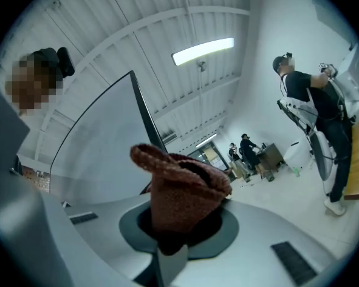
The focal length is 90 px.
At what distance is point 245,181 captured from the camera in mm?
2814

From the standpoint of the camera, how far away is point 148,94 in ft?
5.349

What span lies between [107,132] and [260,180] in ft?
11.523

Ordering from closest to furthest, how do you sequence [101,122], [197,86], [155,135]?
[155,135] → [101,122] → [197,86]

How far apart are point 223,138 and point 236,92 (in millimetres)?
2561

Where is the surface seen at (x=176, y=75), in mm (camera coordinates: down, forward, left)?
(-1321, 1541, 62)

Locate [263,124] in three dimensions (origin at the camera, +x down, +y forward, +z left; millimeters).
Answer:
(-552, 2115, -2445)

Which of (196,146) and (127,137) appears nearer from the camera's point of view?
(127,137)

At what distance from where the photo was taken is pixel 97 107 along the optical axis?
30.9 cm

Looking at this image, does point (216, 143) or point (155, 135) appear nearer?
point (155, 135)

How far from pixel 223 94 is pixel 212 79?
3.029 feet

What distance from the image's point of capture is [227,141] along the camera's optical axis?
175.53 inches

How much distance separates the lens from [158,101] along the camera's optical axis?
1.867 meters

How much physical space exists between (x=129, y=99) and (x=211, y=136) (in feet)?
13.860

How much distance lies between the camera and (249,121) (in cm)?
260.6

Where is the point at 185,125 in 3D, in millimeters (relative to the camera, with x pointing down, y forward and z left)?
(-633, 3140, -210)

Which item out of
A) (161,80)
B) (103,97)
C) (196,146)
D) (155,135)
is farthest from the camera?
(196,146)

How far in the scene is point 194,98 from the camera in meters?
2.012

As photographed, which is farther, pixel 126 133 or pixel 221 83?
pixel 221 83

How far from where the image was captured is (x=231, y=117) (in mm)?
3421

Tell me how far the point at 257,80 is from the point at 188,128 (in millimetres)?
2615

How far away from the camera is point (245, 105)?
2.422m

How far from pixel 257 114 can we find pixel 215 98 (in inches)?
53.92
